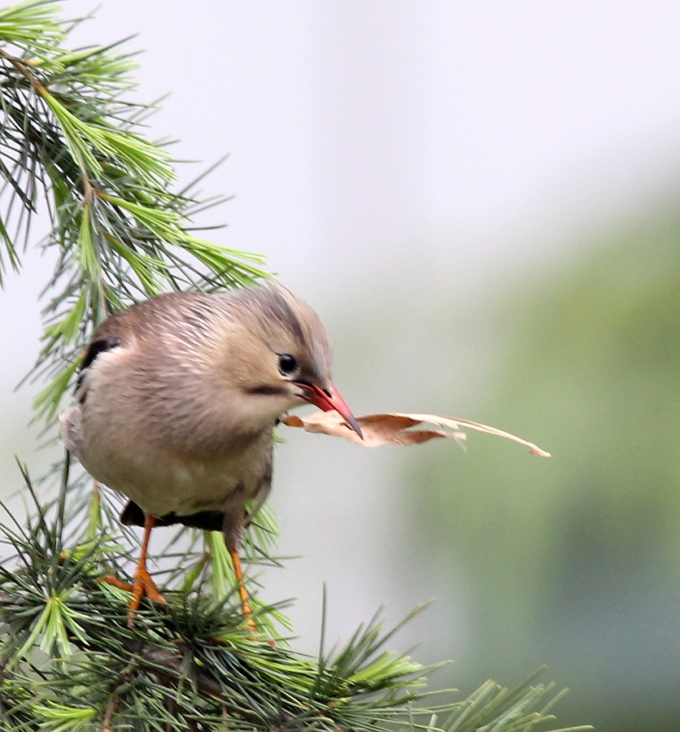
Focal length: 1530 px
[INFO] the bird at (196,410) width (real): 2.7 inches
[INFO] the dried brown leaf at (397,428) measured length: 3.0 inches
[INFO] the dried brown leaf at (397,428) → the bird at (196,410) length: 3.1 inches
